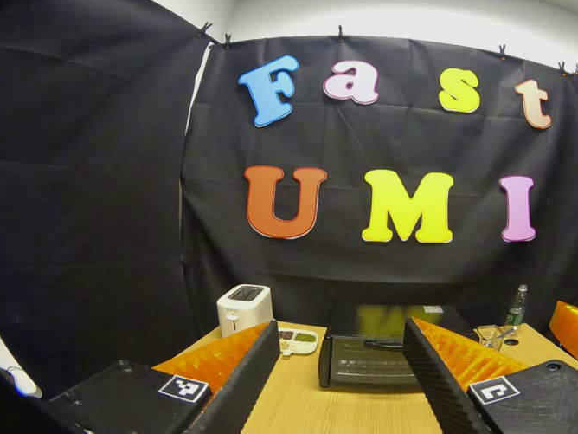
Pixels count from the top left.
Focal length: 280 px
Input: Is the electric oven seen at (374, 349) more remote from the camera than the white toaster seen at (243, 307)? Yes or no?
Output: no
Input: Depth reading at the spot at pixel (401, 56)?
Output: That's 912 millimetres.
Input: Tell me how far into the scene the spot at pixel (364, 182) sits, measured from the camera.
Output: Estimated at 957 millimetres.
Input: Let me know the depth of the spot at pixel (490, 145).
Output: It's about 819 millimetres away.
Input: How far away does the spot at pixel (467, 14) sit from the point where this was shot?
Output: Depth: 817 millimetres.
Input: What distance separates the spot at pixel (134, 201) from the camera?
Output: It's 862 millimetres away.
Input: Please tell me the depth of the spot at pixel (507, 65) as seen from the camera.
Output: 782 millimetres.
